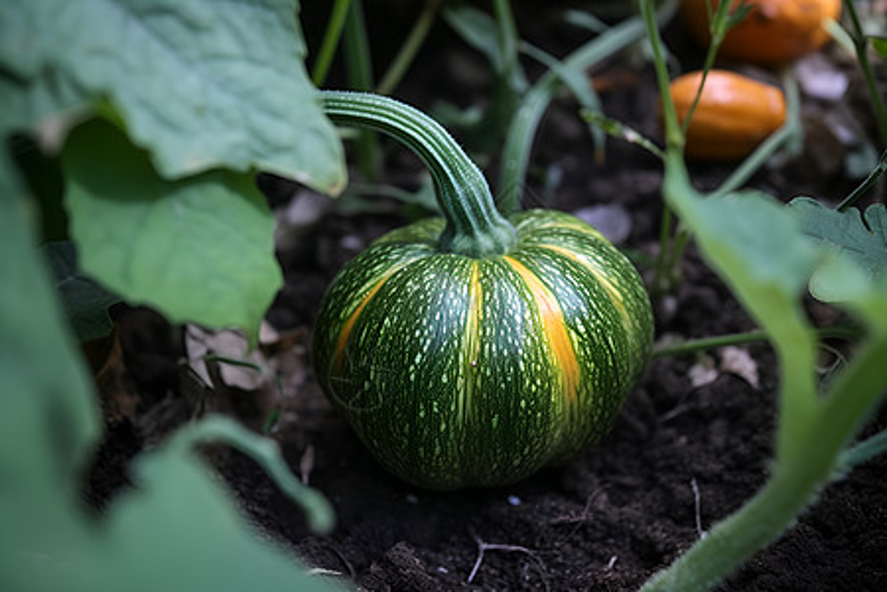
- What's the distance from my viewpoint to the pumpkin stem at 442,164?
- It's roughly 60.9 centimeters from the lens.
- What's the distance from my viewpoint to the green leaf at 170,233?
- It's roughly 49.5 centimeters from the lens.
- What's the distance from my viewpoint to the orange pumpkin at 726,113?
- It's roughly 81.8 centimeters from the lens.
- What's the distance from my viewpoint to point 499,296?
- It's roughly 60.3 centimeters from the lens.
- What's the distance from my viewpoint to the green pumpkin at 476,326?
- It's roughly 59.9 centimeters from the lens.
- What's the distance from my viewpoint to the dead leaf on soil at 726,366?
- It's roughly 72.4 centimeters from the lens.
